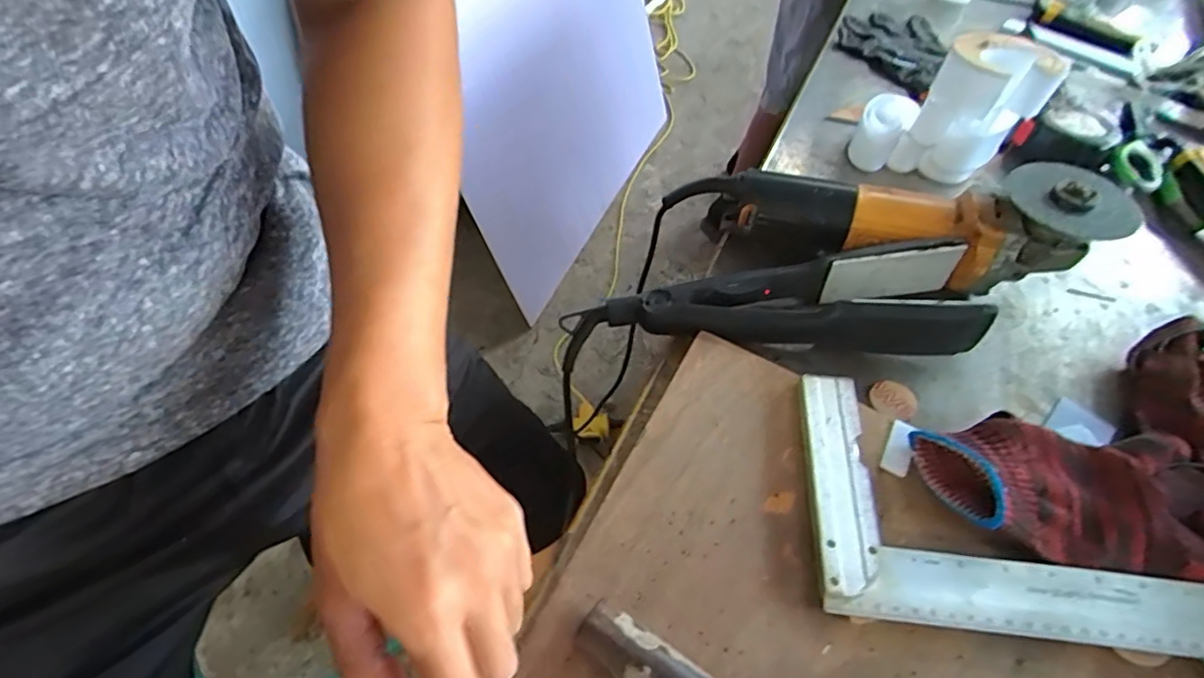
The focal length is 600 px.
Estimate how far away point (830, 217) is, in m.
0.45
